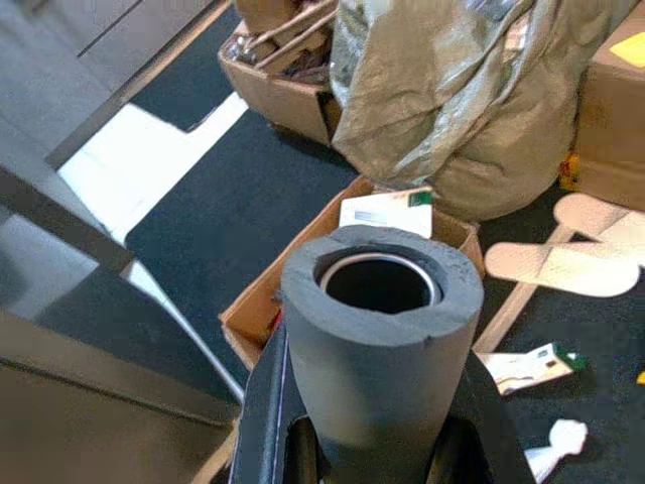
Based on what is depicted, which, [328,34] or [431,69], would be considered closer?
[431,69]

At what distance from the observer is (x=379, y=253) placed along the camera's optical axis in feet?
0.231

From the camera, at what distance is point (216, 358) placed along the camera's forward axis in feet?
3.459

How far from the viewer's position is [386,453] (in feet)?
0.206

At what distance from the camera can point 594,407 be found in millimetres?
673

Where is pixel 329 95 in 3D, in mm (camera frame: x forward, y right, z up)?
(1062, 14, 364)

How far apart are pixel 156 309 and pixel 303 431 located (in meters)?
1.177

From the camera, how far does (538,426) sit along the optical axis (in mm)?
691

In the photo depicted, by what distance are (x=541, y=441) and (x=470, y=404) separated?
0.762 metres

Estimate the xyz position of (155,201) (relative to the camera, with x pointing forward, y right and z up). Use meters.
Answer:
(1.597, -0.655, 0.136)

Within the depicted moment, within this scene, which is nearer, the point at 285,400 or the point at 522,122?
the point at 285,400

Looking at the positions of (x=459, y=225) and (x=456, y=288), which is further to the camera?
(x=459, y=225)

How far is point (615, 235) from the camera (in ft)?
2.630

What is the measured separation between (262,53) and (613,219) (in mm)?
916

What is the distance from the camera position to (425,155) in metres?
0.715

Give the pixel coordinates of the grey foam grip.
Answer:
[378, 334]

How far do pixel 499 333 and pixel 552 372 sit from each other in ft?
0.390

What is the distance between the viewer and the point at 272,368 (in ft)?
0.241
